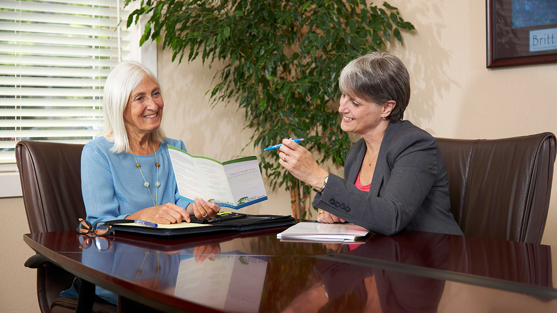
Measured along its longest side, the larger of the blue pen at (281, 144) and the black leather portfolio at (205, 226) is the black leather portfolio.
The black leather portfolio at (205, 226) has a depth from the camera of 2.02 m.
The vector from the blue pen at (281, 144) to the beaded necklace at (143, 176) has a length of 0.63 m.
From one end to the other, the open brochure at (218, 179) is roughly 0.33 m.
